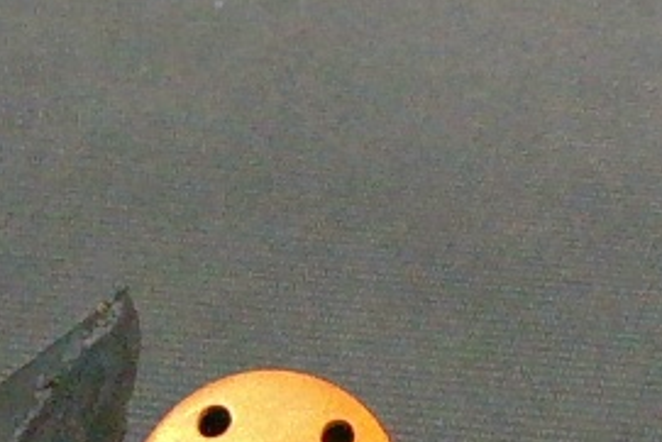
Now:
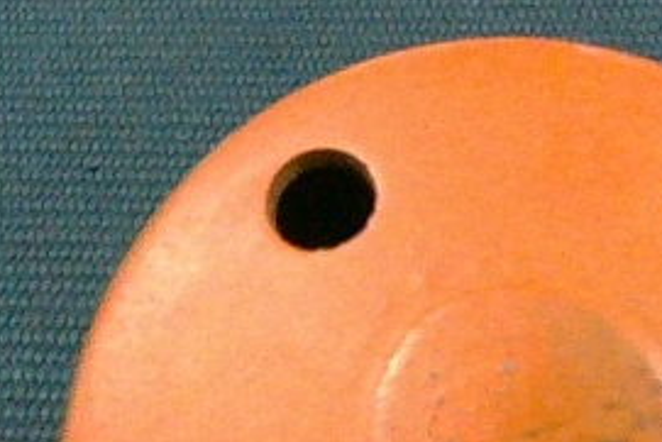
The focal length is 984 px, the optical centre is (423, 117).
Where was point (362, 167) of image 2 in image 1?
[228, 411]
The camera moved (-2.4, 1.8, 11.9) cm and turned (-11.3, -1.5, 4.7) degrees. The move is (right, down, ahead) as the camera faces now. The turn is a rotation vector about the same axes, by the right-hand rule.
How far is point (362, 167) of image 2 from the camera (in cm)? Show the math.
Match in image 1: (228, 411)
Lens distortion: small
Without the rotation = (228, 411) rotated by (11.3, 1.5, -4.7) degrees = (278, 221)
Shift in x = 278 - 362 = -84 px
Pixels from centre = 278 - 423 = -145 px
Depth = (focal length · move right - pixels from centre · move ahead) / shift = (984 · (-2.4) - (-145) · 11.9) / (-84) = (-2361.6 - (-1725.5)) / (-84) = -636.1 / (-84) = 7.6 cm
